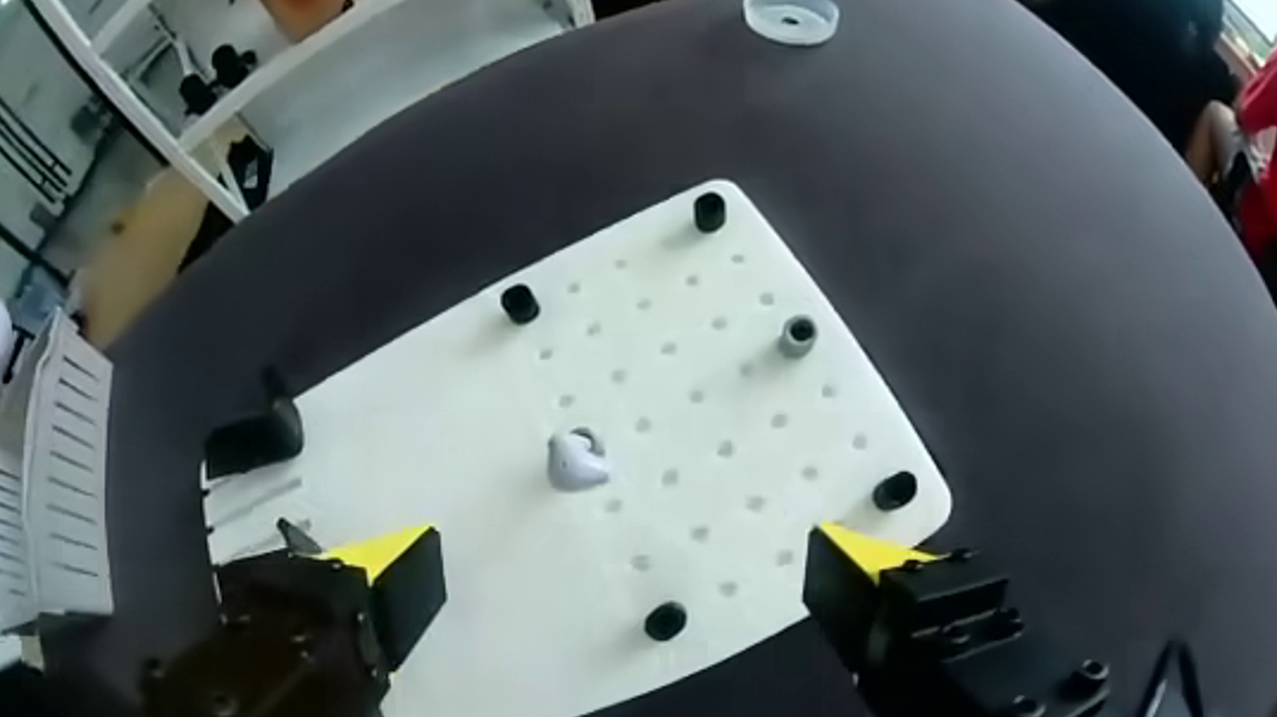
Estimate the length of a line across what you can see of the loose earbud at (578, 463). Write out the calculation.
True span: about 1.6 cm
Opposite edges: (578, 429), (578, 489)
Apparent span = 489 - 429 = 60 px
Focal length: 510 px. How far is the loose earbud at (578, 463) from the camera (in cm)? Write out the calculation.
Depth = focal length * true span / apparent span = 510 * 1.6 / 60 = 13.6 cm
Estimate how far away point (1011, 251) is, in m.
0.178
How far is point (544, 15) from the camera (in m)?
1.369
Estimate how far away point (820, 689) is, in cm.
12.7
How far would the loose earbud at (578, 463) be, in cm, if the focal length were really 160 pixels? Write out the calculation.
Depth = focal length * true span / apparent span = 160 * 1.6 / 60 = 4.3 cm
